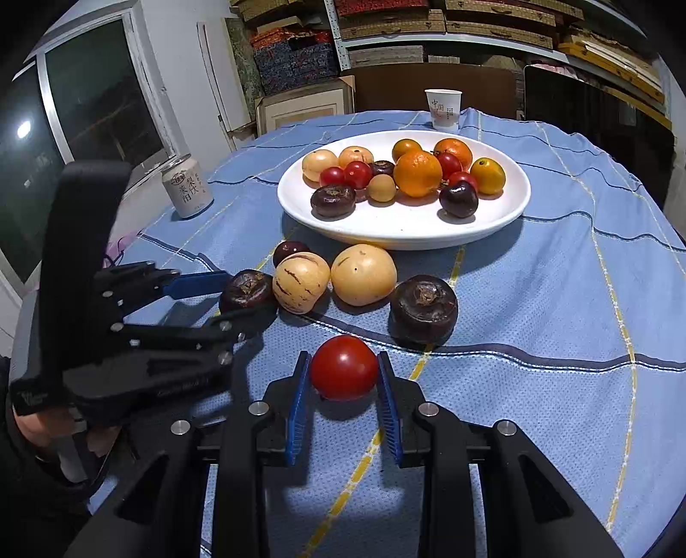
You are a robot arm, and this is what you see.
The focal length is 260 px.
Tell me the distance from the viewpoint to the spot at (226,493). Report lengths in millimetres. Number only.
43

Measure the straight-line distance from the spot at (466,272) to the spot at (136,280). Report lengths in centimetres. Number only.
23.4

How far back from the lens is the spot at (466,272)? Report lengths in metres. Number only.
0.179

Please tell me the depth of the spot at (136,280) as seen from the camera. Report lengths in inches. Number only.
5.4

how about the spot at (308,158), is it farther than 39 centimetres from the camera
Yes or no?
No

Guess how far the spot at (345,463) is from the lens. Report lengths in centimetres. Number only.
10.9

